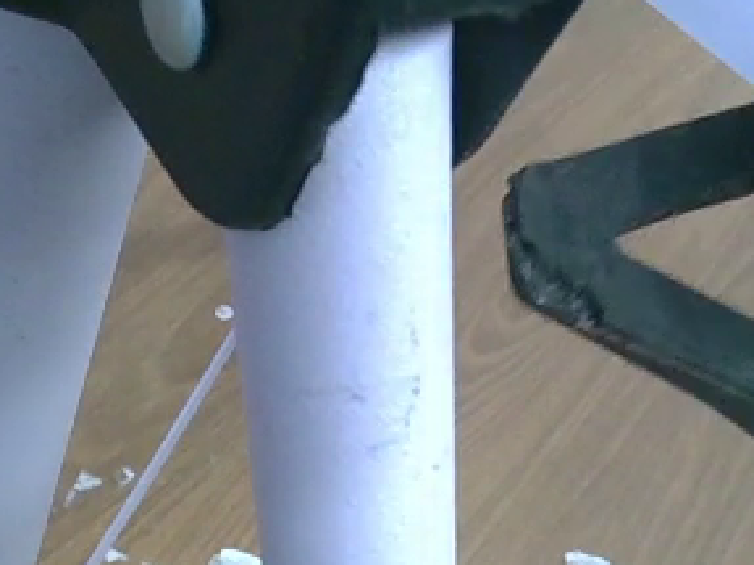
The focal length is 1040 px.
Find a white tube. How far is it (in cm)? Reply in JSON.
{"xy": [345, 287], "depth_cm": 6.1}
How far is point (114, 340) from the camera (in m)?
0.328
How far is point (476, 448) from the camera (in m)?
0.358
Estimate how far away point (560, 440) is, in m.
0.375
